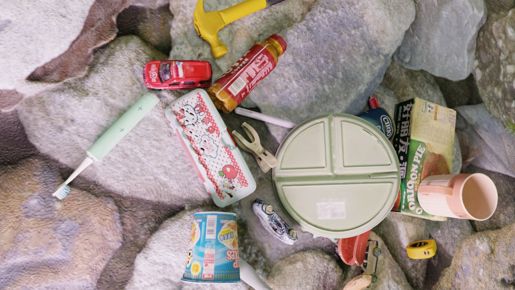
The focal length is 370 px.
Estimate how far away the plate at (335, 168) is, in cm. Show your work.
Endpoints: (271, 175), (400, 175)
True size ≈ 23.2 cm
Size in pixels = 400 - 271 = 129 px
Distance = focal length · true size / size in pixels = 370 · 23.2 / 129 = 66.5 cm
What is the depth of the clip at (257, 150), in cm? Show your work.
Endpoints: (242, 124), (274, 167)
True size ≈ 9.8 cm
Size in pixels = √((274 - 242)² + (167 - 124)²) = 54 px
Distance = focal length · true size / size in pixels = 370 · 9.8 / 54 = 67.1 cm
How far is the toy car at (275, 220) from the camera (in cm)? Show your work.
Endpoints: (253, 201), (294, 243)
True size ≈ 10.4 cm
Size in pixels = √((294 - 253)² + (243 - 201)²) = 59 px
Distance = focal length · true size / size in pixels = 370 · 10.4 / 59 = 65.2 cm
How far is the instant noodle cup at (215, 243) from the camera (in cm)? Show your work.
Endpoints: (211, 211), (211, 283)
True size ≈ 11.7 cm
Size in pixels = 283 - 211 = 72 px
Distance = focal length · true size / size in pixels = 370 · 11.7 / 72 = 60.1 cm
